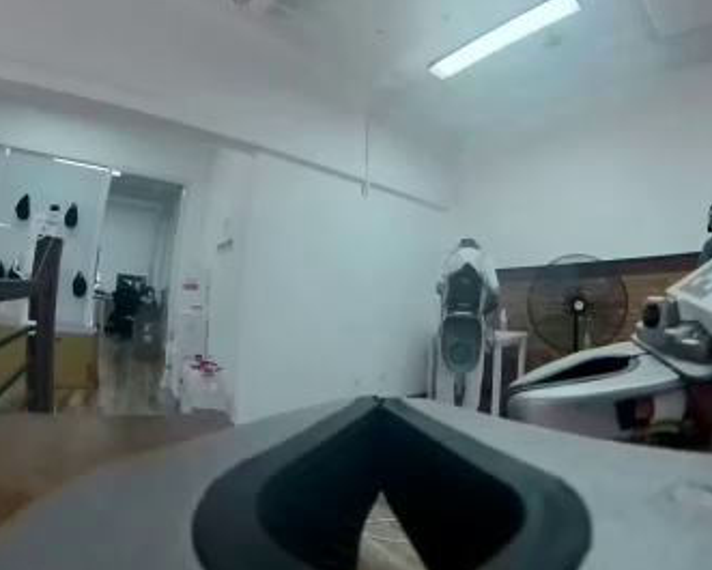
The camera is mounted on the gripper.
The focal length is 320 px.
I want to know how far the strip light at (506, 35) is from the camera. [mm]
I'd estimate 1667 millimeters.

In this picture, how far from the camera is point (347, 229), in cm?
Roughly 271.8 centimeters from the viewpoint.

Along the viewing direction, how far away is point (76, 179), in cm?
I'd estimate 284.8 centimeters.

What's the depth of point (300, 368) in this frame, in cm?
Its depth is about 246.1 centimeters.

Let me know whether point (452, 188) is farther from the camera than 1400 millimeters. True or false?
True.

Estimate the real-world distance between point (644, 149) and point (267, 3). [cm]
I get 349.4 centimeters.

